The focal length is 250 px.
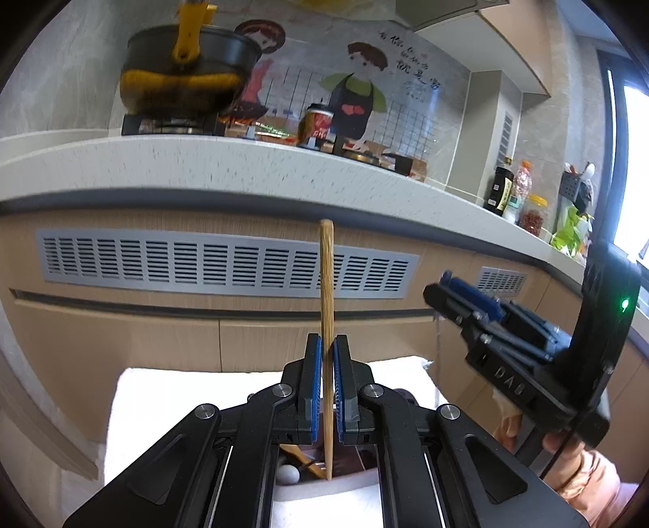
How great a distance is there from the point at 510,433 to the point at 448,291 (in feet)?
0.422

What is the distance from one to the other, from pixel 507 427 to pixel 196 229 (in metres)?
0.354

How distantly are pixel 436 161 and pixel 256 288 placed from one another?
0.985m

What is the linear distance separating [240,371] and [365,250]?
277 mm

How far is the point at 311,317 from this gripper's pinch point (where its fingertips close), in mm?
256

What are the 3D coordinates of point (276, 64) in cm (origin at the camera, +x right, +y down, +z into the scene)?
(-15.9, -68.0, 58.5)

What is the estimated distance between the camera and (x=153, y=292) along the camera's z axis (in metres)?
0.267

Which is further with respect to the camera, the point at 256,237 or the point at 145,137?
the point at 256,237

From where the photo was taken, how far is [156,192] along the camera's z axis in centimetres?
21.8

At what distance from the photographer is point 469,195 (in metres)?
0.884

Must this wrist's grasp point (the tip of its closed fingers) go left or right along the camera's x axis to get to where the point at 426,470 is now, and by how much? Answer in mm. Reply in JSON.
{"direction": "right", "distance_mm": 25}

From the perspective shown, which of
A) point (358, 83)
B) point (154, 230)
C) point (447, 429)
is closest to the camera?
point (447, 429)

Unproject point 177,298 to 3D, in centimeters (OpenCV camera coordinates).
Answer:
(-19.2, 3.1, 28.3)

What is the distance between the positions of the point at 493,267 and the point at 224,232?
0.542 m

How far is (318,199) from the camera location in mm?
261

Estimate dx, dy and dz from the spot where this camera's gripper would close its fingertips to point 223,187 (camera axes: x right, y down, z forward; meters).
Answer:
(-0.101, -0.121, 0.092)

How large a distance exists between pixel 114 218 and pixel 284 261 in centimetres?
22.5

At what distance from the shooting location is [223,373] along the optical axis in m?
0.355

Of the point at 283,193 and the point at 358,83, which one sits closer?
the point at 283,193

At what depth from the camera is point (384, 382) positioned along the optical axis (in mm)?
419

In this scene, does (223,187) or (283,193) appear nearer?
(223,187)

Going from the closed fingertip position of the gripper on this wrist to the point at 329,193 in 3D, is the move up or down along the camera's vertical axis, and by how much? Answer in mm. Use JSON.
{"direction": "up", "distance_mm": 122}

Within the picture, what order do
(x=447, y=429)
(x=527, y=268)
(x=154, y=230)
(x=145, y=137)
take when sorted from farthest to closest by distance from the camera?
(x=527, y=268) > (x=154, y=230) > (x=145, y=137) > (x=447, y=429)

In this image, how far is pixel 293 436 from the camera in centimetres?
6.6

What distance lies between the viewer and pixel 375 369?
447 millimetres

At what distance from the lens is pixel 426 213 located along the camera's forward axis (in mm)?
315

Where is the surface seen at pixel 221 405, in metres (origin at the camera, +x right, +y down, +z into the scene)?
(-0.150, 0.188, 0.302)
